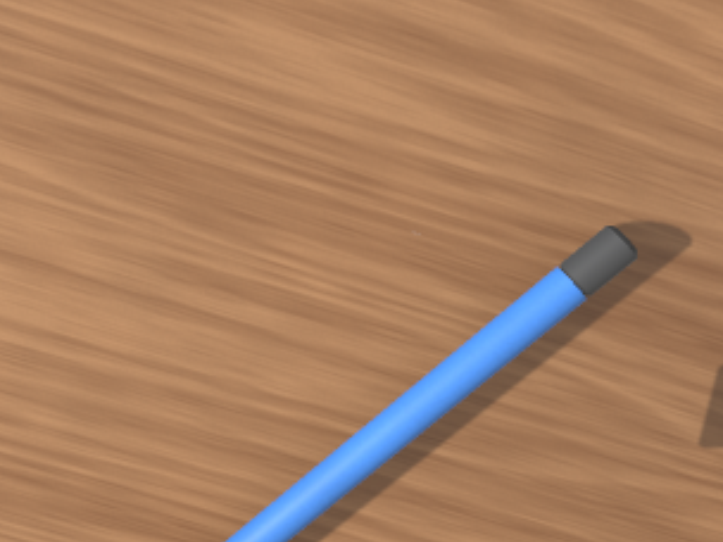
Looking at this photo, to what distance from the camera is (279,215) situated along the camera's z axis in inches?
8.39

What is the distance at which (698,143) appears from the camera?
0.223 metres

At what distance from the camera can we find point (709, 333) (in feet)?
0.773

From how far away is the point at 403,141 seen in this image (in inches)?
8.40

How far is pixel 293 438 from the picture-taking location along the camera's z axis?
0.227 m

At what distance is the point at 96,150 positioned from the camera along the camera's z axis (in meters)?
0.203

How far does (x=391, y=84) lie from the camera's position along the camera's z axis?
0.210m

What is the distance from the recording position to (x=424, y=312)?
22.4 centimetres
